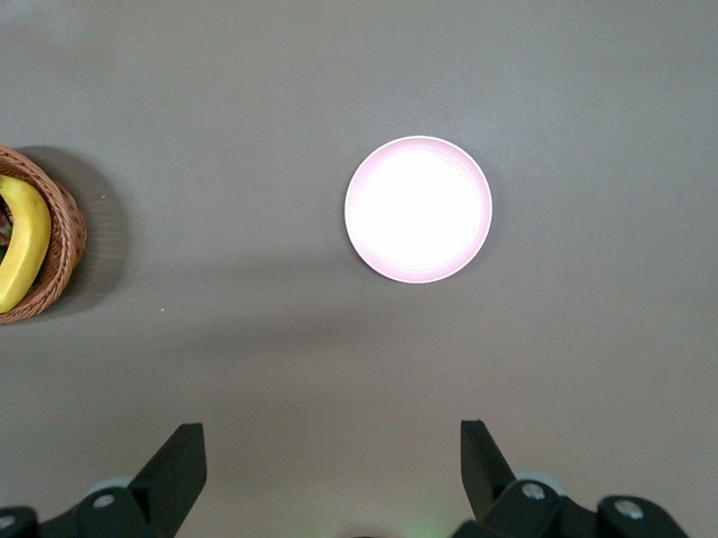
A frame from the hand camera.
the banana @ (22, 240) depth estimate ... 22.9in
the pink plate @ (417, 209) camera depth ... 23.3in
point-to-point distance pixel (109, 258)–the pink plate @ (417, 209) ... 18.2in
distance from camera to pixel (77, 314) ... 26.1in
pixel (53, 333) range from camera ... 26.4in
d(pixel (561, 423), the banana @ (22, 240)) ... 31.6in
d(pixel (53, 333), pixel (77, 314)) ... 2.1in
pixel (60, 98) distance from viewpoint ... 23.9in
